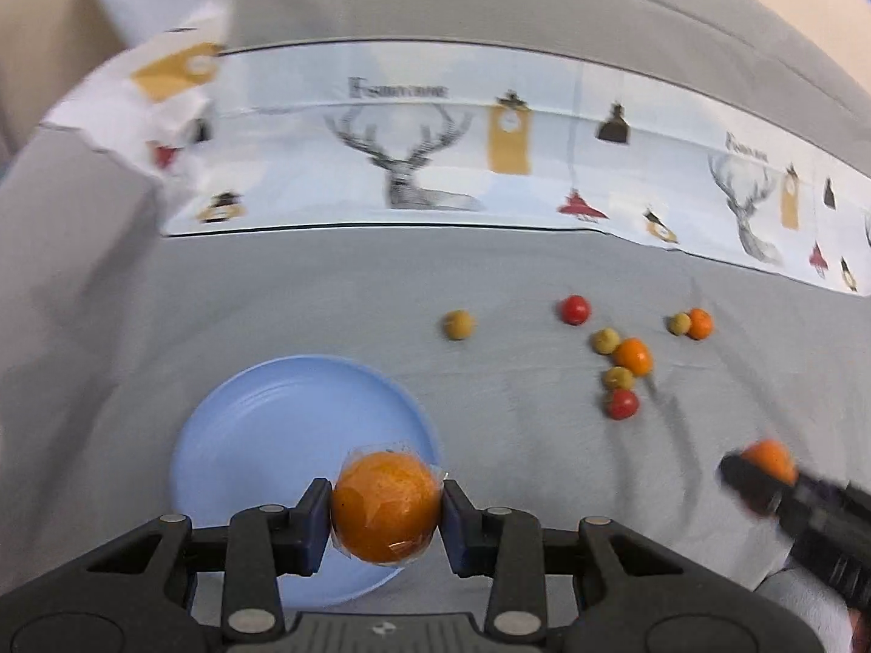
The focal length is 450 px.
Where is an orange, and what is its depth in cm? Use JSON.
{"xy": [385, 510], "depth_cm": 12.3}
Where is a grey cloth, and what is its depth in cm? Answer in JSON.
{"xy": [95, 329], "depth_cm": 32.5}
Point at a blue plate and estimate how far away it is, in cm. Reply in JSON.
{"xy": [284, 423], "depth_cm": 35.4}
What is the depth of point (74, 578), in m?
0.06
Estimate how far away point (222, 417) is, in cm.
34.2
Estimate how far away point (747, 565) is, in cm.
29.6
